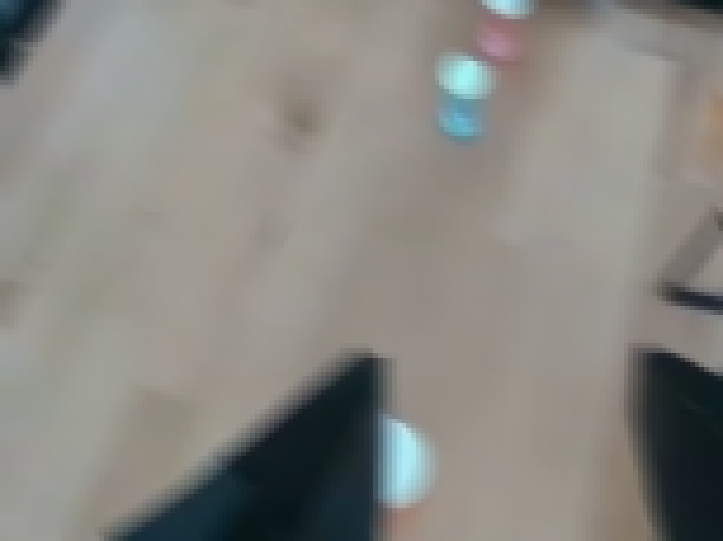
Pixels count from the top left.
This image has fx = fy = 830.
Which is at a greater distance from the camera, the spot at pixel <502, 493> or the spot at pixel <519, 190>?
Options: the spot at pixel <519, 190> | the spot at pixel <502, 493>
the spot at pixel <519, 190>

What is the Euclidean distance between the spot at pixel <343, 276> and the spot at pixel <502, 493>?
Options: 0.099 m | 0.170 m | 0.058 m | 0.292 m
0.170 m

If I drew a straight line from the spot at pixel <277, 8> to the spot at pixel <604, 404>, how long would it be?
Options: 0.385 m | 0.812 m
0.385 m

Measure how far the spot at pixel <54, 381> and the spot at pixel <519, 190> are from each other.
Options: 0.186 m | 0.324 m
0.324 m

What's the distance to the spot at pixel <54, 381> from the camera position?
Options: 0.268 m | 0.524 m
0.524 m

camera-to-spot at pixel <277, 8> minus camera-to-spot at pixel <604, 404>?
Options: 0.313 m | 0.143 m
0.143 m

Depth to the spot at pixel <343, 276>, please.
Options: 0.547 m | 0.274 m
0.547 m

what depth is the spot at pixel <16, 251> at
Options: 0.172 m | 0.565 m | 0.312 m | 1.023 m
0.565 m

